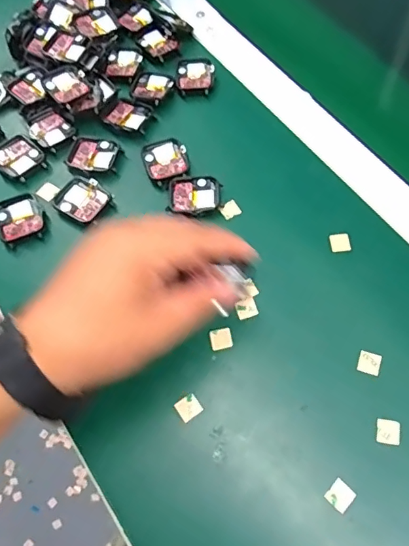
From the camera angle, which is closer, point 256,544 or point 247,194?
point 256,544

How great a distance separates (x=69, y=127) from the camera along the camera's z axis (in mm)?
456

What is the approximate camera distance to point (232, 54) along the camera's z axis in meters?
0.498

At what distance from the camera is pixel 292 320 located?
364 mm

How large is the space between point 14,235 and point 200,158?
0.171m

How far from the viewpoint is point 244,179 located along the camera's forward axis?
1.408ft

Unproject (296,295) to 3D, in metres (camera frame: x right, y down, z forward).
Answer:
(0.074, 0.018, 0.374)

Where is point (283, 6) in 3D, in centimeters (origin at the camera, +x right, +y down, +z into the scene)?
(21.2, -70.7, 125.3)

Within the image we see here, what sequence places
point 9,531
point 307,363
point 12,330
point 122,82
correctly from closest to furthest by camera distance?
point 12,330
point 307,363
point 122,82
point 9,531

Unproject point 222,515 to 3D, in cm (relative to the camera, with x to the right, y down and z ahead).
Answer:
(1.2, 15.9, 31.3)

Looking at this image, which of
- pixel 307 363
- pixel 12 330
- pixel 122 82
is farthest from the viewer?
pixel 122 82

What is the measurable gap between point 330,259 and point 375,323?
6.4 centimetres

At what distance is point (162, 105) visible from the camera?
0.463 meters

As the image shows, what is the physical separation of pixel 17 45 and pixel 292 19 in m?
0.994

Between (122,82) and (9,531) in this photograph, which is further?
(9,531)

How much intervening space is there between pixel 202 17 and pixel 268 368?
0.394 meters

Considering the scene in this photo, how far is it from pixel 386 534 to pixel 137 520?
0.160 m

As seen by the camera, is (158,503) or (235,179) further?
(235,179)

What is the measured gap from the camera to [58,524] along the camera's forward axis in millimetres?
979

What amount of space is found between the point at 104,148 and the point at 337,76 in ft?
3.644

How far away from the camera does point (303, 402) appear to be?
1.099 feet

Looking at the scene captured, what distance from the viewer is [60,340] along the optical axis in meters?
0.259

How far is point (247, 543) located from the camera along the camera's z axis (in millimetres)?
304
